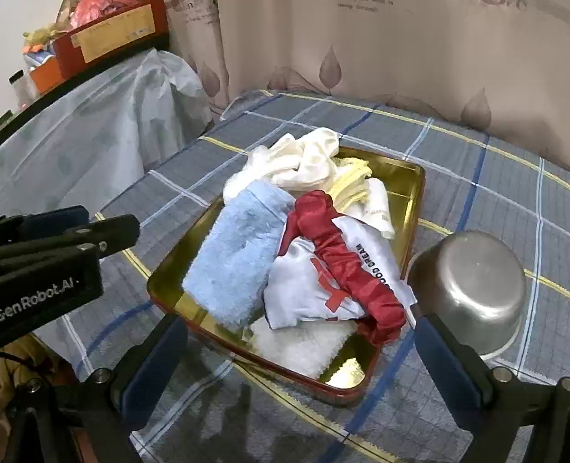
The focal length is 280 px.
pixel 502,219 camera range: 0.26 m
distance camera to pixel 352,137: 0.40 m
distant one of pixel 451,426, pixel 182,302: Pixel 182,302
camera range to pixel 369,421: 0.15 m
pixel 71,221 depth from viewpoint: 0.15 m
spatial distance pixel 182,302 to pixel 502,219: 0.36 m
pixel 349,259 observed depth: 0.17 m
